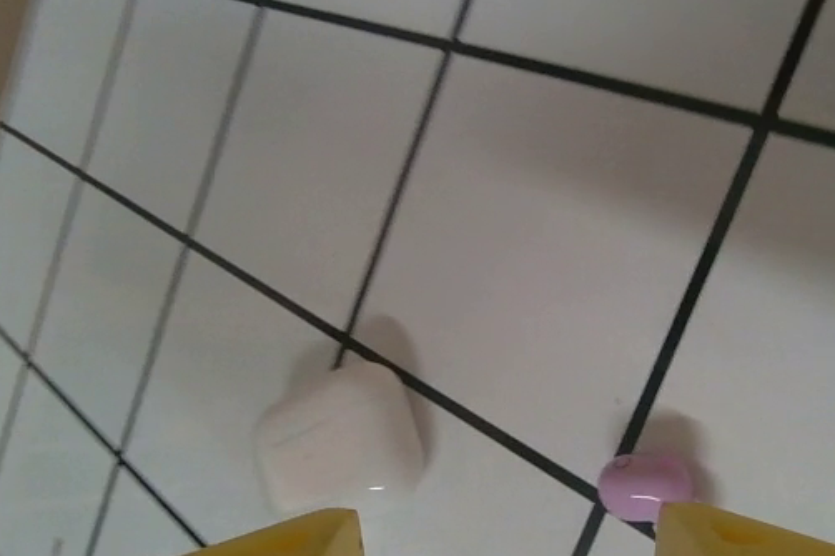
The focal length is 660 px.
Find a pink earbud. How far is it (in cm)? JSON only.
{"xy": [646, 483], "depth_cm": 14.9}
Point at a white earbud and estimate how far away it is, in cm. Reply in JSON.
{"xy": [340, 436], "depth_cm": 19.0}
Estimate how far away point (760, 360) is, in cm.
15.0
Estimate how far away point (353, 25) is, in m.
0.230
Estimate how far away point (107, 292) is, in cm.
29.9
